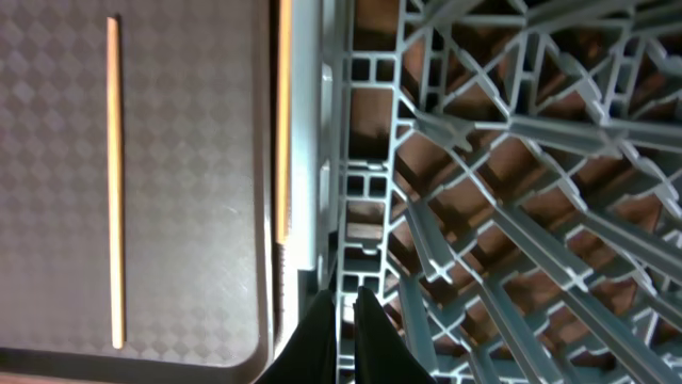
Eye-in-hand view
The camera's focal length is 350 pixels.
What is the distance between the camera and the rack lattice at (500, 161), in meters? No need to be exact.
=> 0.21 m.
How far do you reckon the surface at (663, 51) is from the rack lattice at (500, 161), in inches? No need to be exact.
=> 4 in.
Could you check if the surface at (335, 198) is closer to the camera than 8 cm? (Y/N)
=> N.
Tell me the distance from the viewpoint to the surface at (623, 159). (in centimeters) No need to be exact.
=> 20 cm.
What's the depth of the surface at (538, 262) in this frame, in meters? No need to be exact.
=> 0.15 m.
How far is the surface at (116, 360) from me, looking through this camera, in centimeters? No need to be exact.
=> 28 cm.
